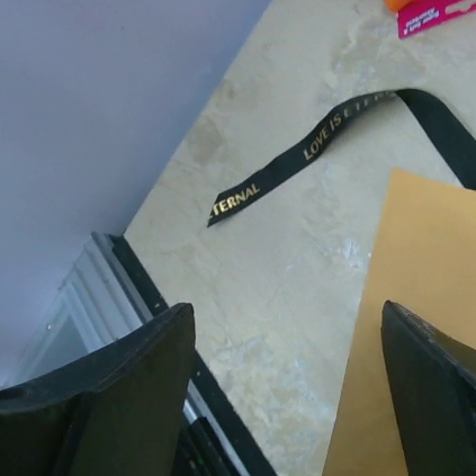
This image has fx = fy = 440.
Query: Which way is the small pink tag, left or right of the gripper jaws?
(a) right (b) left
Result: (a) right
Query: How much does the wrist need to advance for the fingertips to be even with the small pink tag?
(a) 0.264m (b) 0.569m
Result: (a) 0.264m
